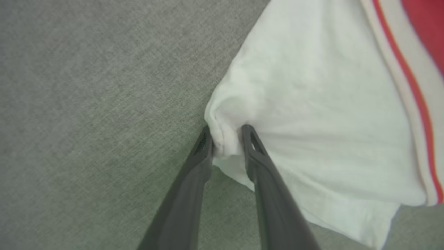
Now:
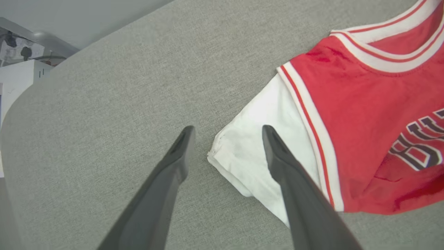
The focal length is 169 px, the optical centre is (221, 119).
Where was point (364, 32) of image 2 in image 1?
out of view
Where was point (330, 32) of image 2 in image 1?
out of view
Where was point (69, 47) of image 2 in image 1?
out of view
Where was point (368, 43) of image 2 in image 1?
out of view
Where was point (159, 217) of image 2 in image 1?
on the gripper
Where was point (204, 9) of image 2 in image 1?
out of view
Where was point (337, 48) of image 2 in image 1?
out of view
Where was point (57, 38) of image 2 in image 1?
out of view
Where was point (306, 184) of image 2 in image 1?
on the gripper
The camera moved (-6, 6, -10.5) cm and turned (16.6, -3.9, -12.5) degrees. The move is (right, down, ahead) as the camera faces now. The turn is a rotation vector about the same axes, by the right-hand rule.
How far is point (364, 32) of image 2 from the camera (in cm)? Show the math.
Match in image 1: out of view, so can't triangulate
Depth by eye ≈ 18.8 cm
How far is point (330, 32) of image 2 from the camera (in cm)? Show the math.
Match in image 1: out of view, so can't triangulate
Depth by eye ≈ 19.1 cm
